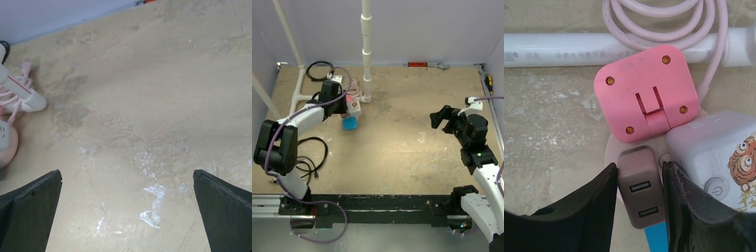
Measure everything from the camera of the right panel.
Tell me the distance from the camera to the pink square plug at (645, 92). Use mm. Number only.

150

Let me know the length of the brown plug at (642, 191). Use mm. Number only.

51

Teleop here, how wide is the brown plug at (642, 191) so I can set the jaws? Use mm. Number only.

24

